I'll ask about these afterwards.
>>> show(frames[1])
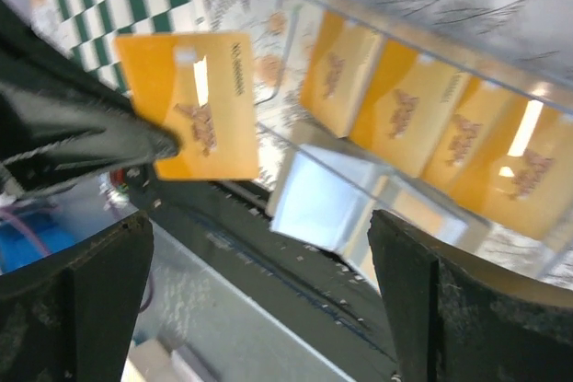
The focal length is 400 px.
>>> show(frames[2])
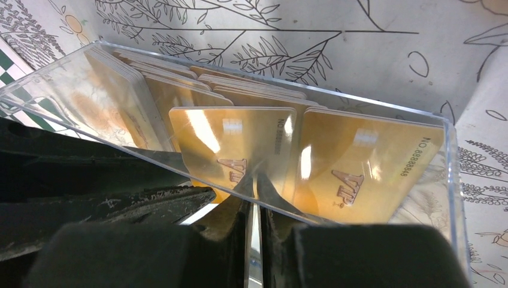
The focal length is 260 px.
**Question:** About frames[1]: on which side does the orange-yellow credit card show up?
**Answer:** left

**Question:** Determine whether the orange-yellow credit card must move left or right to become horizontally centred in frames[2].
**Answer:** left

